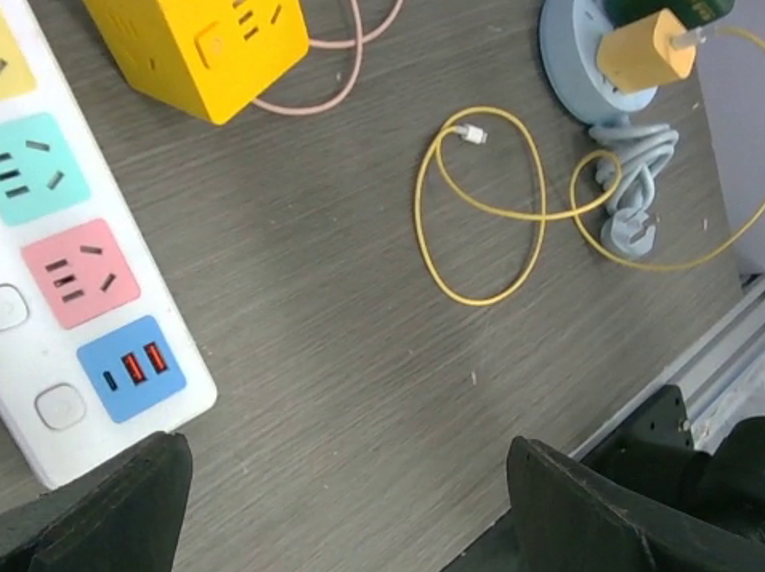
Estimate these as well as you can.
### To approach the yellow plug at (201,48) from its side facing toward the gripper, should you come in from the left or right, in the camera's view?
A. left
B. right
B

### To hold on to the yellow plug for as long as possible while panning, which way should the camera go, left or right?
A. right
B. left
B

